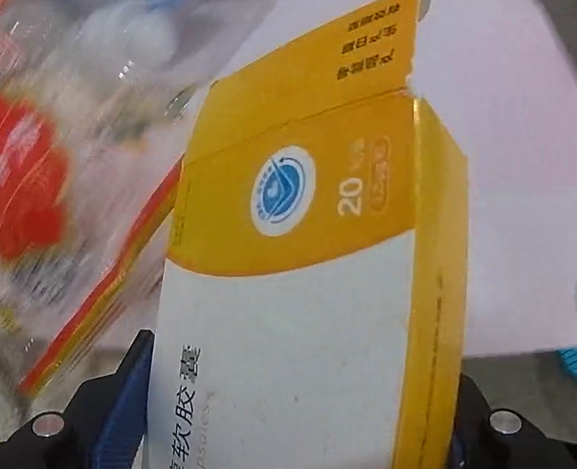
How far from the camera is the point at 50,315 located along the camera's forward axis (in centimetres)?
15.6

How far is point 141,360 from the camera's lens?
10.0 cm

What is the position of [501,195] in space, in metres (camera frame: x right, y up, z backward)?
(0.076, 0.014, -0.146)

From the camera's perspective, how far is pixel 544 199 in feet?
0.465

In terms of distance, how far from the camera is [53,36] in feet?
0.566

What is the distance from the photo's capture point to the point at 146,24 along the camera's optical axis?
185mm

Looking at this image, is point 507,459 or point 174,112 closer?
point 507,459

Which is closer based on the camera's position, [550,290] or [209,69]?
[550,290]

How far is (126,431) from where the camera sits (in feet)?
0.275

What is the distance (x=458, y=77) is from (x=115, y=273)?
6.35 inches

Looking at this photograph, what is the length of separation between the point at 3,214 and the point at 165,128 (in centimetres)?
8.1

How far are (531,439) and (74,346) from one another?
151 mm

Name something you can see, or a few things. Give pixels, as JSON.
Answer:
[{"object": "yellow-and-white box", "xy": [307, 365]}]

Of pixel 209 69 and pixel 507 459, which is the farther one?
pixel 209 69

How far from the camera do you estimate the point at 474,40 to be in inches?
7.32

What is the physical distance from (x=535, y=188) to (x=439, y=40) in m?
0.090

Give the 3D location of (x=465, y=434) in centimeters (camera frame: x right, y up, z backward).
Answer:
(3.5, -3.9, -7.6)

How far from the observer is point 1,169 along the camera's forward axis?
0.156 metres
